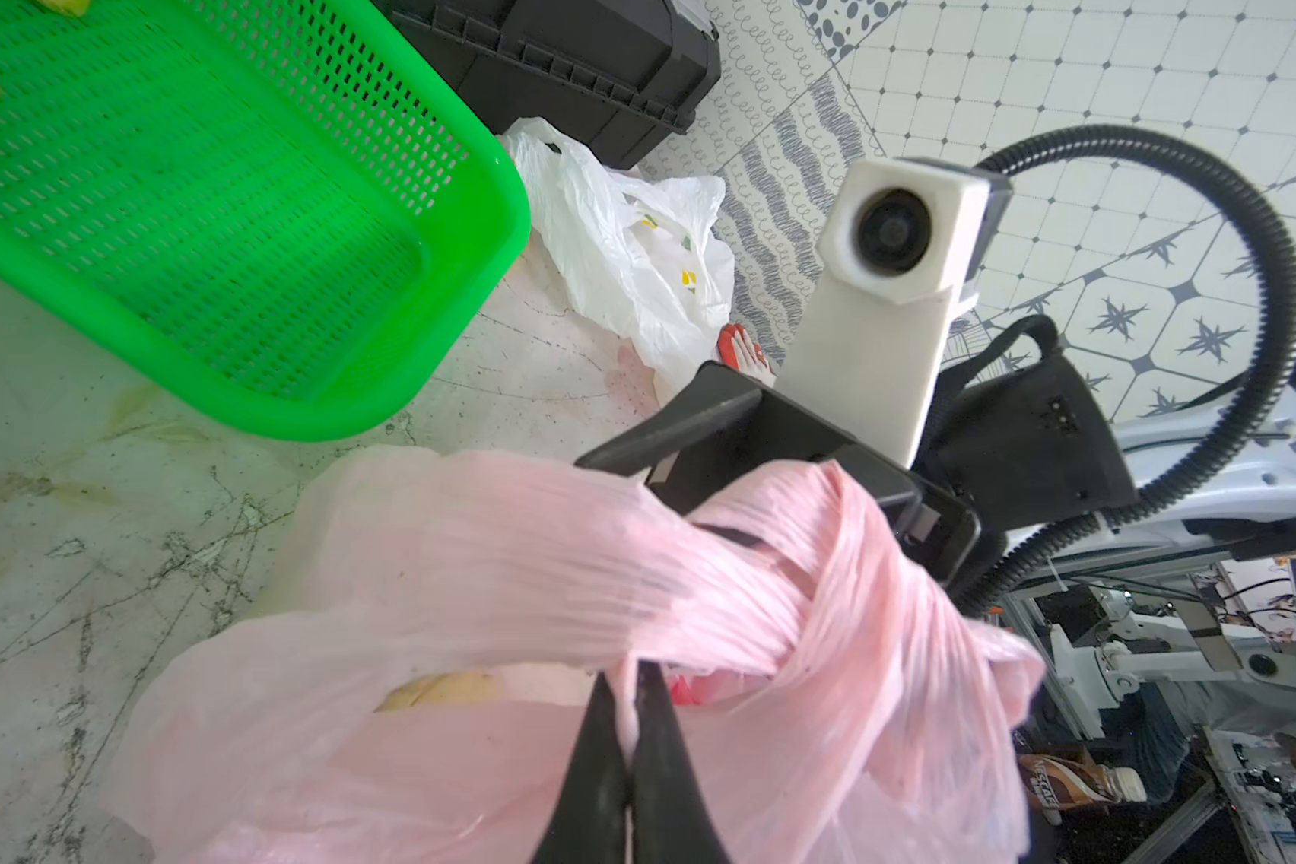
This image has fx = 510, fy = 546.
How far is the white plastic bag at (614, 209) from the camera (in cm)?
48.7
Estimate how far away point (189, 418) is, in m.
0.273
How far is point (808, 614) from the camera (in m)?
0.107
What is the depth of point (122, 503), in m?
0.243
